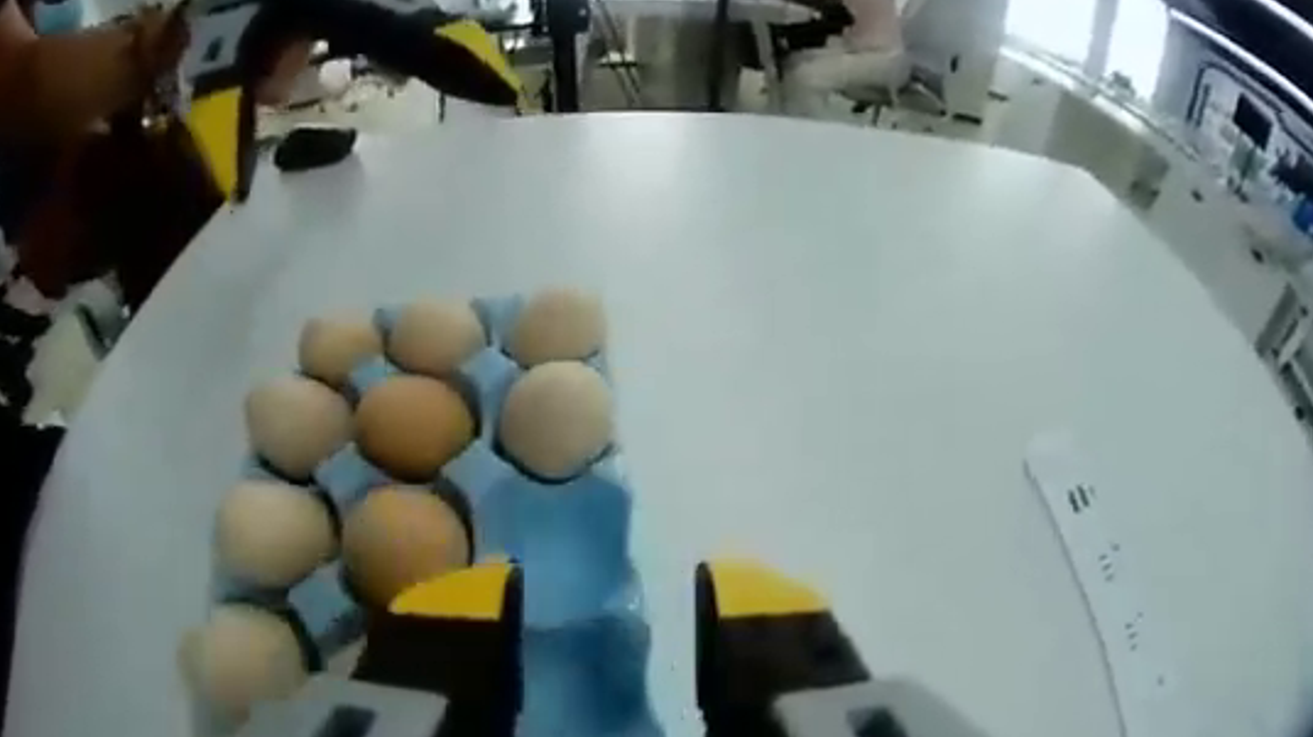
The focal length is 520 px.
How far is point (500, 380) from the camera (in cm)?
19.0
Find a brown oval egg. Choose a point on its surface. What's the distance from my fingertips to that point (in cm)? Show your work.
Where the fingertips would meet: pixel (653, 535), depth ≈ 12.8 cm
Brown oval egg: pixel (557, 419), depth ≈ 16.3 cm
Ahead = object depth - fingertip depth = 16.3 - 12.8 = 3.5 cm
Right of the fingertips ≈ -2.8 cm
Down from the fingertips ≈ -2.5 cm
Total distance = √(ahead² + right² + down²) = √(3.5² + (-2.8)² + (-2.5)²) = 5.1 cm
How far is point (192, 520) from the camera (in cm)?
16.2
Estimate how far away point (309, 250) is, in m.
0.325
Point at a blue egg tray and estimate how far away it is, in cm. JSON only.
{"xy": [518, 510], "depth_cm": 15.4}
